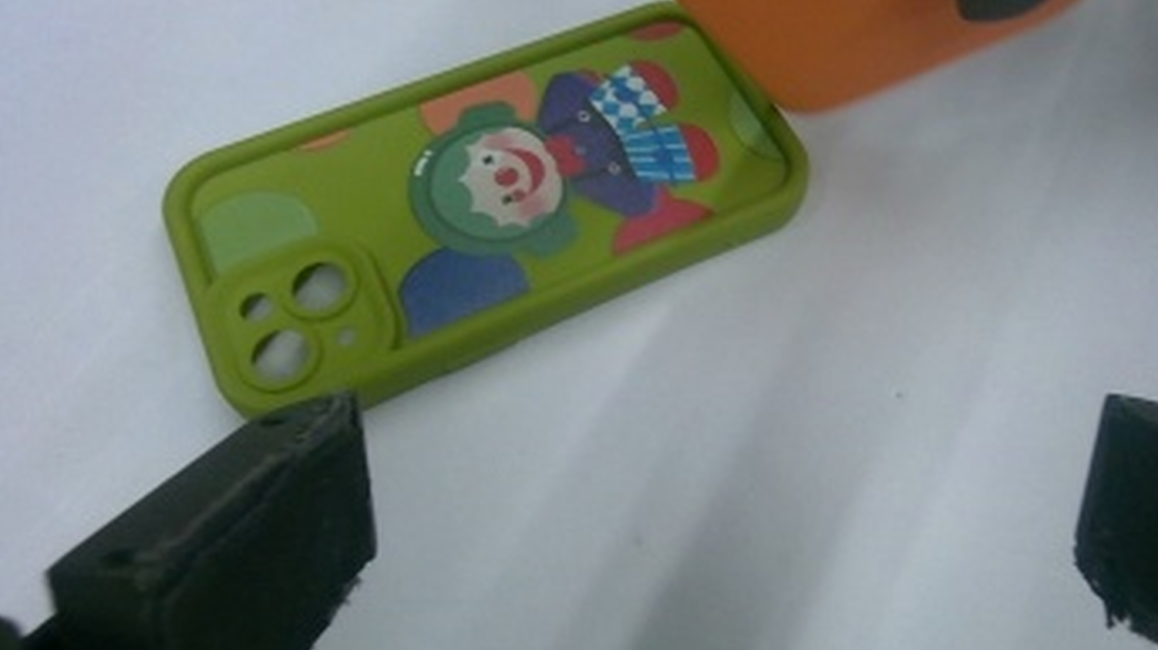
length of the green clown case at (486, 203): 15 centimeters
